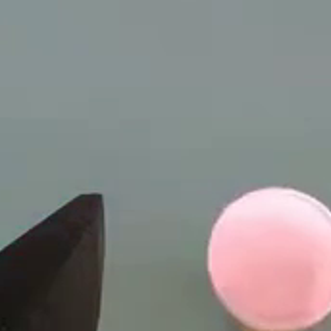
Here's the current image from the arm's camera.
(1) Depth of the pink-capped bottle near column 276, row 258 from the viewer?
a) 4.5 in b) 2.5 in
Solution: a) 4.5 in
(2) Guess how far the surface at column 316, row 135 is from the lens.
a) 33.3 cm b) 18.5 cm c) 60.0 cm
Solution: b) 18.5 cm
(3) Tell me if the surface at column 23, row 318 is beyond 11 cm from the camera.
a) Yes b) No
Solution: b) No
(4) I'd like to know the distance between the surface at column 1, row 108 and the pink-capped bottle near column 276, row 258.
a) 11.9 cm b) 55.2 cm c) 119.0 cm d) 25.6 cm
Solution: a) 11.9 cm
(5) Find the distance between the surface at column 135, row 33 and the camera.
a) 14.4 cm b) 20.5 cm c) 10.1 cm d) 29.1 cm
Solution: b) 20.5 cm
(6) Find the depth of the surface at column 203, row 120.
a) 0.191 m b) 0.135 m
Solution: a) 0.191 m
